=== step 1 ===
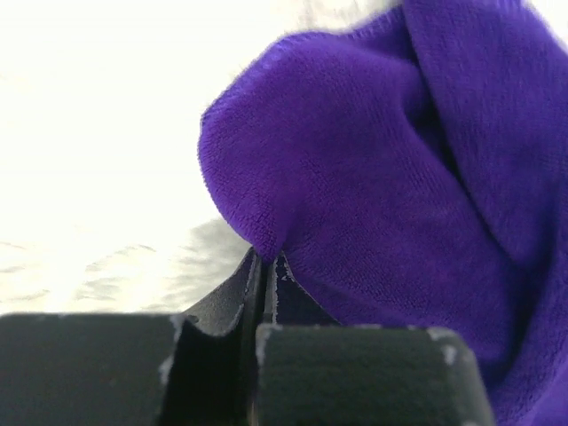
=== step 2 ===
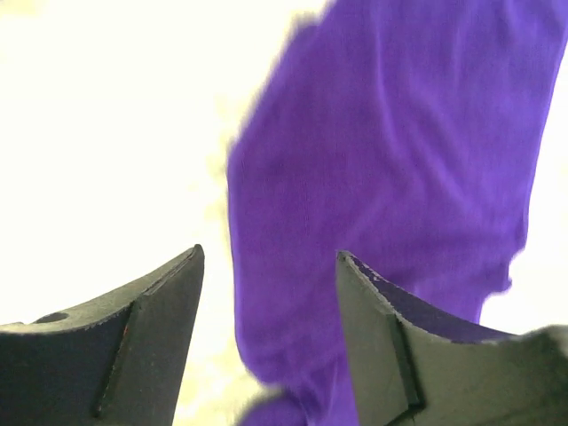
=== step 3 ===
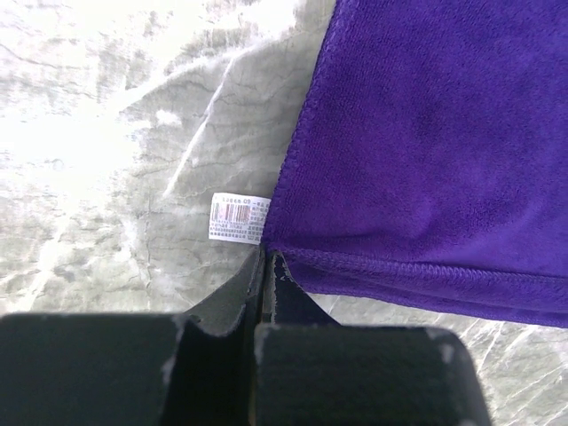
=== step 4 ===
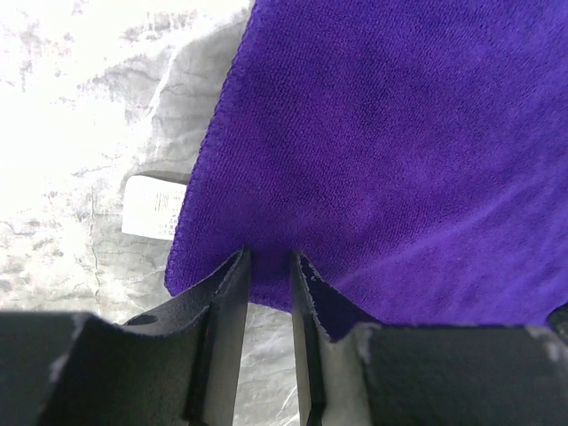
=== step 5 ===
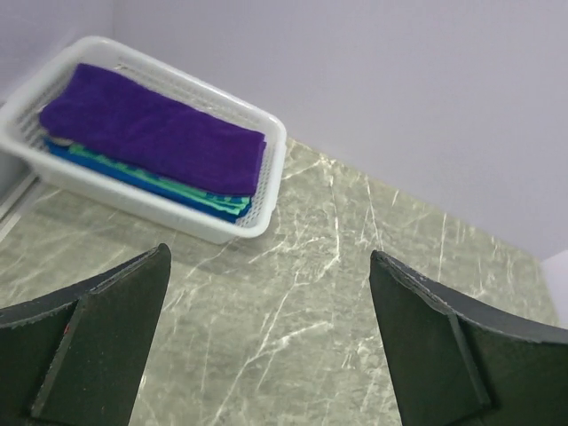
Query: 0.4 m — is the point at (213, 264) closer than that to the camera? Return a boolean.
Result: False
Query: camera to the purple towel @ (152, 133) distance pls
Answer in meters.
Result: 0.491 m.
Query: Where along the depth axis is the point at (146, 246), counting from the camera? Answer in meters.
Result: 0.495 m.
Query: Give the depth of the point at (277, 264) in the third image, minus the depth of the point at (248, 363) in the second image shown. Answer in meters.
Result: -0.192 m.
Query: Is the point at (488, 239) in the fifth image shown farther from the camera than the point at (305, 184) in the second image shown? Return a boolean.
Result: True
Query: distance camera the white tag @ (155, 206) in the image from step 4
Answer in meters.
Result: 0.133 m.
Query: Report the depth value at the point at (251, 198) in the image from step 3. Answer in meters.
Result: 0.149 m.
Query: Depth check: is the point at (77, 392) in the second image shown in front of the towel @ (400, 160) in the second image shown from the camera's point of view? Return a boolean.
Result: True
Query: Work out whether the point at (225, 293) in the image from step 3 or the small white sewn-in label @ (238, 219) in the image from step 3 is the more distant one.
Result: The small white sewn-in label @ (238, 219) in the image from step 3.
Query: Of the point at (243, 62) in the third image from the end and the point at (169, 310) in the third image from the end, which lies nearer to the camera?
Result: The point at (243, 62) in the third image from the end.
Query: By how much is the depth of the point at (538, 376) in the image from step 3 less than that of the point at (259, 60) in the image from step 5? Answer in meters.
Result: 0.380 m.
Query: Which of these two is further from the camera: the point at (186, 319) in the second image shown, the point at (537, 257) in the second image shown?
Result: The point at (537, 257) in the second image shown.
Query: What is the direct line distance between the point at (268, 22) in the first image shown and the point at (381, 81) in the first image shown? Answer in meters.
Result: 0.047 m.
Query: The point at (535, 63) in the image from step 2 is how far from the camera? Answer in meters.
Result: 0.283 m.
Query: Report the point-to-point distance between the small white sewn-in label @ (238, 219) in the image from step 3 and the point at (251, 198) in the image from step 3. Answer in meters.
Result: 0.011 m.
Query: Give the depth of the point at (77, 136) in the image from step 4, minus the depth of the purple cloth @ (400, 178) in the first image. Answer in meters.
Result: -0.020 m.
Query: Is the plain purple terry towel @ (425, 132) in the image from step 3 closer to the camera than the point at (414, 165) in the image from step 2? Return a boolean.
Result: True
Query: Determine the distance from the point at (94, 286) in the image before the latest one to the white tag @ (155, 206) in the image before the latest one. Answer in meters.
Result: 0.044 m.
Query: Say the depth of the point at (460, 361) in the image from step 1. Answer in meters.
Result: 0.032 m.
